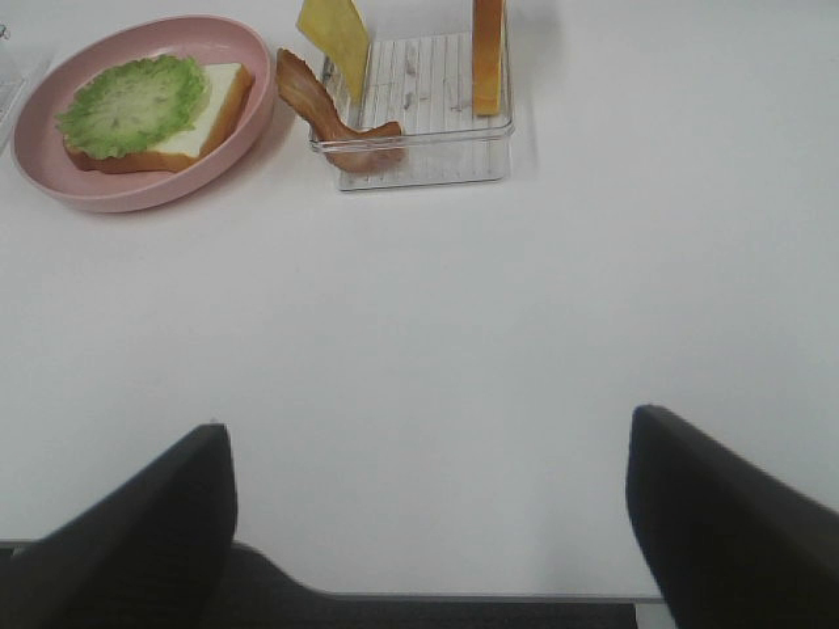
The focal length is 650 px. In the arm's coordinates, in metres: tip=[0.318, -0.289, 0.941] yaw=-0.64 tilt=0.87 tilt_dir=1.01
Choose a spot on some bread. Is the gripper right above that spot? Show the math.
Bread: at (181, 150)
Going straight down, the gripper lands at: (446, 576)
Offset right in the image ≈ -0.183 m
Offset up in the image ≈ 0.284 m
Image right, in the arm's axes = (cos(yaw), sin(yaw)) = (cos(-0.64), sin(-0.64)) = (0.802, -0.597)
Image up, in the arm's axes = (-sin(yaw), cos(yaw)) = (0.597, 0.802)
Move = offset right × image right + offset up × image up = -0.183 × (0.802, -0.597) + 0.284 × (0.597, 0.802) = (0.023, 0.337) m
New position = tip + move = (0.318, -0.289) + (0.023, 0.337) = (0.341, 0.048) m
Distance to move = √(0.023² + 0.337²) = 0.338 m
Lined up (within 0.02 m)? 0.338 ≥ 0.02, so no
